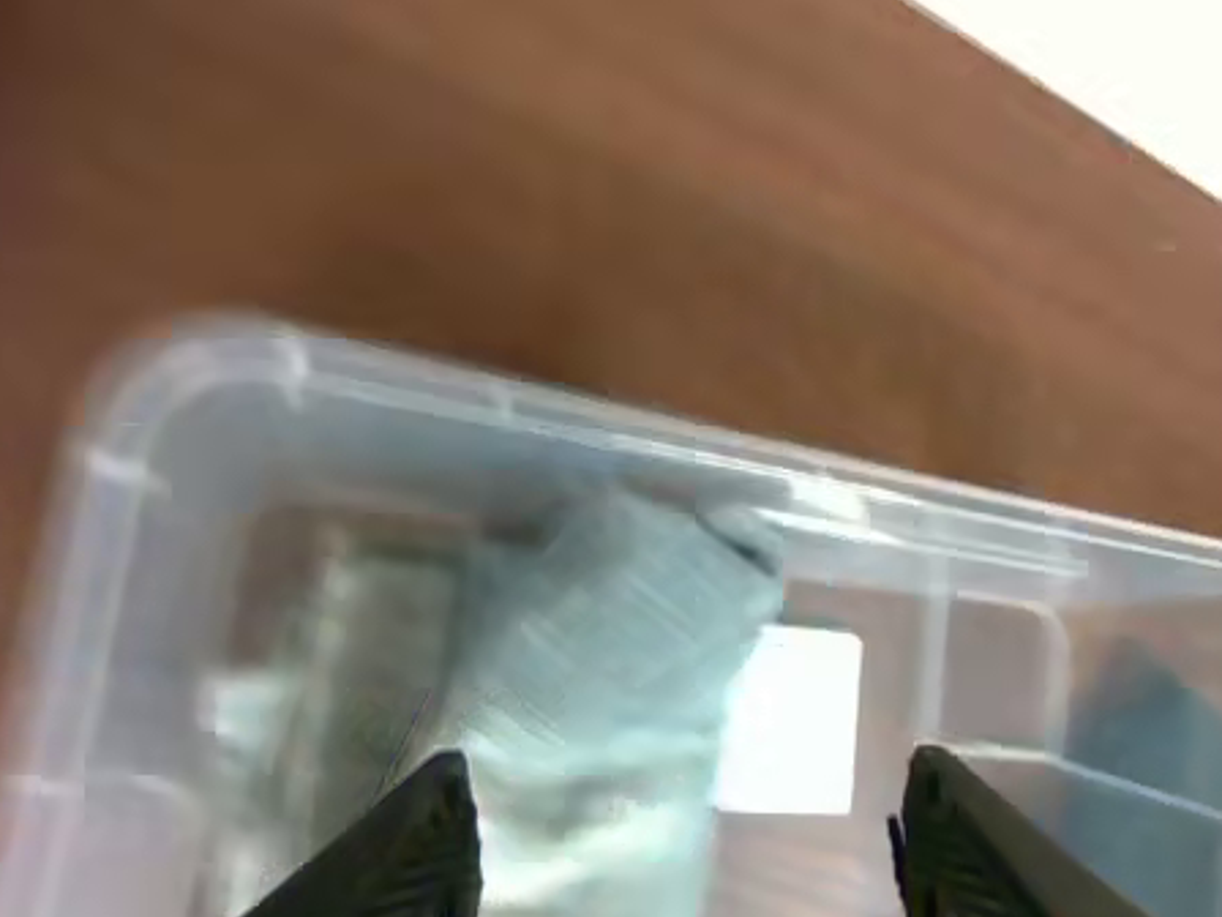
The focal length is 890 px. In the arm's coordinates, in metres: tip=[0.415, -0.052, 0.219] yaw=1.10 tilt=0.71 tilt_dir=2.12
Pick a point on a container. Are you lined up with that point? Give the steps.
Container: at (1146, 667)
Spot straight below the gripper: (427, 661)
Error right in the picture ~ 0.312 m
Error up in the picture ~ -0.006 m
Picture right, in the arm's axes = (cos(yaw), sin(yaw)) = (cos(1.10), sin(1.10)) = (0.454, 0.891)
Picture up, in the arm's axes = (-sin(yaw), cos(yaw)) = (-0.891, 0.454)
Move = error right * picture right + error up * picture up = 0.312 * (0.454, 0.891) + (-0.006) * (-0.891, 0.454) = (0.147, 0.275) m
New position = tip + move = (0.415, -0.052) + (0.147, 0.275) = (0.562, 0.223) m
Distance to move = sqrt(0.147**2 + 0.275**2) = 0.312 m
Lined up (within 0.02 m)? 0.312 >= 0.02, so no
